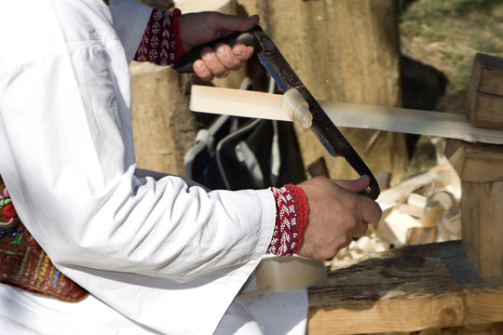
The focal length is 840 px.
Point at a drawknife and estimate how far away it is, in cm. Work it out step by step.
Location: (297, 98)
Edges: (221, 38), (379, 191)
Size in the image = √((379 - 221)² + (191 - 38)²) = 220 px
True size ≈ 33.3 cm
Depth = focal length · true size / size in the image = 840 · 33.3 / 220 = 127.1 cm
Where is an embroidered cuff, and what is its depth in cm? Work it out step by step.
Location: (289, 220)
Edges: (284, 255), (292, 184)
Size in the image = √((292 - 284)² + (255 - 184)²) = 71 px
True size ≈ 9.6 cm
Depth = focal length · true size / size in the image = 840 · 9.6 / 71 = 113.6 cm
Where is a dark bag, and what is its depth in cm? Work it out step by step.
Location: (245, 154)
Edges: (185, 155), (299, 153)
Size in the image = √((299 - 185)² + (155 - 153)²) = 114 px
True size ≈ 25.5 cm
Depth = focal length · true size / size in the image = 840 · 25.5 / 114 = 187.9 cm
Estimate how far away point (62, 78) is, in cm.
100.4
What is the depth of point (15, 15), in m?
1.011
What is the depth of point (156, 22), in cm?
138.5
